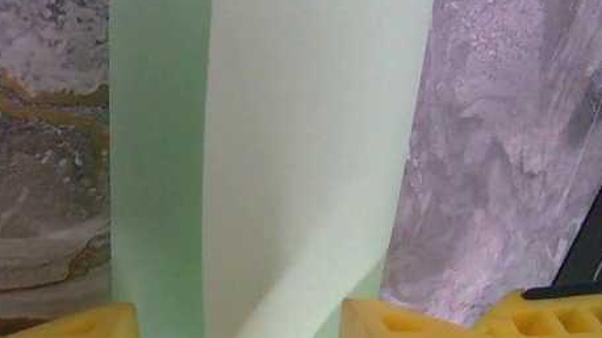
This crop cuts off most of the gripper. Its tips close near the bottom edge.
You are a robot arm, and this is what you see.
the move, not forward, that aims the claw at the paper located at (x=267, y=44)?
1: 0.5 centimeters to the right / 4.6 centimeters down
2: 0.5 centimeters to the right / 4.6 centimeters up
2
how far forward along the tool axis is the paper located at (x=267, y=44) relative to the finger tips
2.1 centimeters
